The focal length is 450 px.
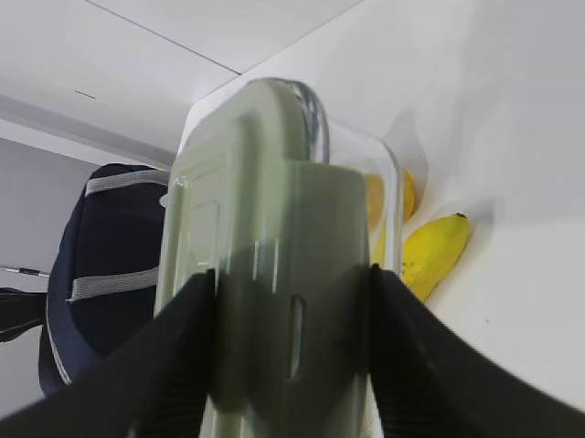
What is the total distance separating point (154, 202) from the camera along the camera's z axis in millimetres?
429

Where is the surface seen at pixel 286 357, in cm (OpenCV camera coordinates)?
(-0.2, 3.3, 9.5)

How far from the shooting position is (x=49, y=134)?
129.0 centimetres

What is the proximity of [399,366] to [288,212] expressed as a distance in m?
0.040

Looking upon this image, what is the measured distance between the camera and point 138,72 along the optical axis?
33.31 inches

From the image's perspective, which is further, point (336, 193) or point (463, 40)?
point (463, 40)

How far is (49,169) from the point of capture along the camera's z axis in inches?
53.15

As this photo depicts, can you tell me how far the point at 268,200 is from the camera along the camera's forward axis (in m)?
0.108

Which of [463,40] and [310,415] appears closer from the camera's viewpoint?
[310,415]

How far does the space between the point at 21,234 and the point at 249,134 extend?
4.607ft

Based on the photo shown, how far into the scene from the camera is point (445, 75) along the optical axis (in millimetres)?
383

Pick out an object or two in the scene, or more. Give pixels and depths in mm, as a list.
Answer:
- box (266,202): 109 mm

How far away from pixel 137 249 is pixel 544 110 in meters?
0.328

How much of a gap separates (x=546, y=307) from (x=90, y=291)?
0.312 meters

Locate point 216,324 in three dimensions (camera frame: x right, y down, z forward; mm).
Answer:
(-19, 30, 108)

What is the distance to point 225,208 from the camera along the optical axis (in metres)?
0.123

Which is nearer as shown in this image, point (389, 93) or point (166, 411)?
point (166, 411)

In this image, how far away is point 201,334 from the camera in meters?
0.096
